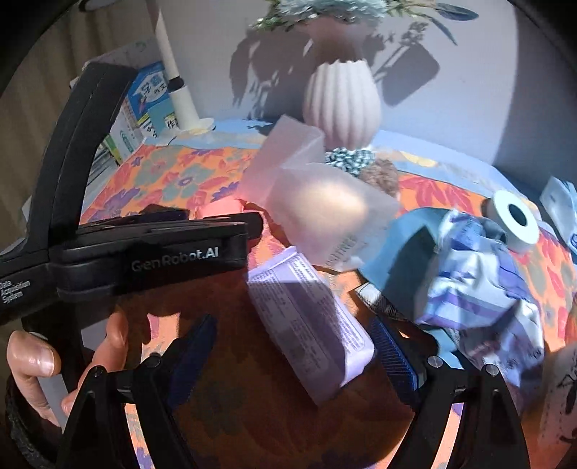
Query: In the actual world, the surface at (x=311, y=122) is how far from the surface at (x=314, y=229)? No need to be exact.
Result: Roughly 6 in.
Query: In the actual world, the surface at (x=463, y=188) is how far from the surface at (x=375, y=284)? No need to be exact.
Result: Roughly 7 in.
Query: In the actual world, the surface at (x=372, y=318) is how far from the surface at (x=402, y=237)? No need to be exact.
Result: Roughly 2 in.
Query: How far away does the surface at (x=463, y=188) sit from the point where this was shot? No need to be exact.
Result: Roughly 7 in.
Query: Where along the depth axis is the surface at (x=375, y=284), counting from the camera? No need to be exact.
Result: Roughly 5 in.
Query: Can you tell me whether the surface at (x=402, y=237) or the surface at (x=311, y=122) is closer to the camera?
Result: The surface at (x=402, y=237).
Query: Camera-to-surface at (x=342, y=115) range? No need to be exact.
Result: Roughly 7 in.
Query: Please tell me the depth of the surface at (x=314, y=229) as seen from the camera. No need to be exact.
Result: Roughly 5 in.
